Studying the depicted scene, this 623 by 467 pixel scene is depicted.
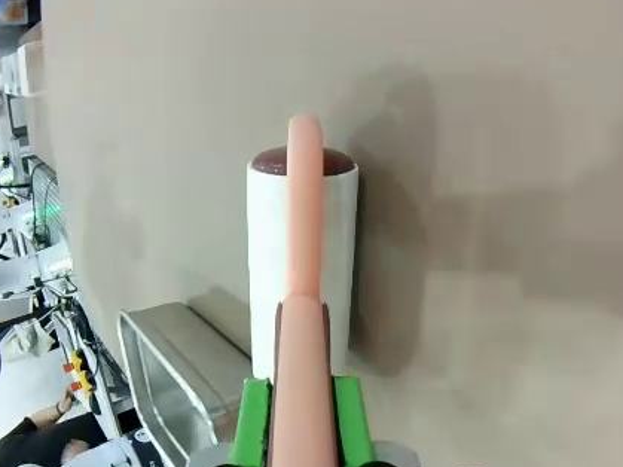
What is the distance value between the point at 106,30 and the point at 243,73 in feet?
0.88

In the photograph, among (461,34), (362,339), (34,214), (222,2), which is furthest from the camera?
(34,214)

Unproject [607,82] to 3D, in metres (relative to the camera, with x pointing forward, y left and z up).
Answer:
(0.136, -0.085, 0.045)

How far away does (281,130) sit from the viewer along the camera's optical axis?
0.901 ft

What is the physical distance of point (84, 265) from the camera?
79.0 centimetres

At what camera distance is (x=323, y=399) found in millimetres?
130

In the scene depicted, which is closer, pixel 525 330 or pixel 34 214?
pixel 525 330

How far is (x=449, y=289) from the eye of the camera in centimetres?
20.4

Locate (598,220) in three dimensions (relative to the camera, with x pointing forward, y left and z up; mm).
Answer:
(148, -87, 5)

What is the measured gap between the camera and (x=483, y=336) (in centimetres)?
19.4

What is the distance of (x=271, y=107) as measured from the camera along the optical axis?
27.6 centimetres

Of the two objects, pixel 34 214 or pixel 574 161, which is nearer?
pixel 574 161

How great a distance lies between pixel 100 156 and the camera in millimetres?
573

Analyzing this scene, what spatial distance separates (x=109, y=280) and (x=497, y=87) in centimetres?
60.2

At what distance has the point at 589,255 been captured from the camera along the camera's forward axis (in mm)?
152

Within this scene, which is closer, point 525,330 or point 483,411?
point 525,330

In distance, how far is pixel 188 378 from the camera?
1.055 feet

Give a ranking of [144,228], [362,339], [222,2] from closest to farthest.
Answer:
1. [362,339]
2. [222,2]
3. [144,228]

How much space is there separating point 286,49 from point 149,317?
24.1 cm

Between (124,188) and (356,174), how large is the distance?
14.24 inches

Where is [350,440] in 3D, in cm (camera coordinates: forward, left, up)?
(11.7, -0.9, -4.8)

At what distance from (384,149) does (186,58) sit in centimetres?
19.1

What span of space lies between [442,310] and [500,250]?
4.0 cm
